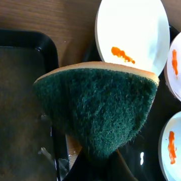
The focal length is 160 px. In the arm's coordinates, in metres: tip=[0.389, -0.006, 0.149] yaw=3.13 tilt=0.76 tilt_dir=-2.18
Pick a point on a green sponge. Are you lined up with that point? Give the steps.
Green sponge: pixel (96, 108)
Spot straight below the gripper: (47, 127)
Gap right in the picture ≈ -0.014 m (as if seen from straight overhead; perspective puts the point's pixel right of the landing spot)
Gap up in the picture ≈ 0.022 m
Picture right, in the arm's axes = (cos(yaw), sin(yaw)) = (cos(3.13), sin(3.13)) = (-1.000, 0.012)
Picture up, in the arm's axes = (-sin(yaw), cos(yaw)) = (-0.012, -1.000)
Move = gap right × picture right + gap up × picture up = -0.014 × (-1.000, 0.012) + 0.022 × (-0.012, -1.000) = (0.014, -0.022) m
Goal = tip + move = (0.389, -0.006) + (0.014, -0.022) = (0.403, -0.028) m
Distance to move = √(0.014² + (-0.022)²) = 0.026 m
Lined up (within 0.02 m)? 0.026 ≥ 0.02, so no
